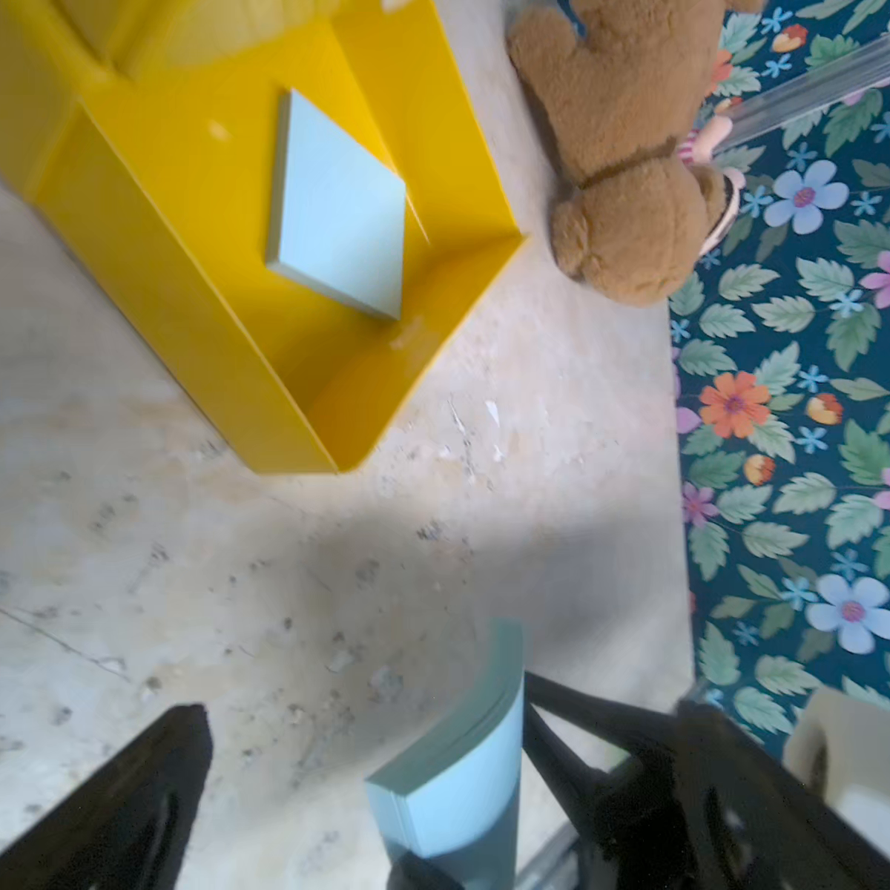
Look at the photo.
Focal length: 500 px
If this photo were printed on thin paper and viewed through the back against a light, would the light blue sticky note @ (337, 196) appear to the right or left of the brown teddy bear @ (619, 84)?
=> Right
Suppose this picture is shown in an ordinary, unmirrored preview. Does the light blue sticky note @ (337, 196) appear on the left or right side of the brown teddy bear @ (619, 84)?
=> Left
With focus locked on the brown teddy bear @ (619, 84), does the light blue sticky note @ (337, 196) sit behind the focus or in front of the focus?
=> In front of the focus
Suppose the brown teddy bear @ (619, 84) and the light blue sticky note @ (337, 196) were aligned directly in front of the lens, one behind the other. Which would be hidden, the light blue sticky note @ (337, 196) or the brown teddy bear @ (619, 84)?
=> The brown teddy bear
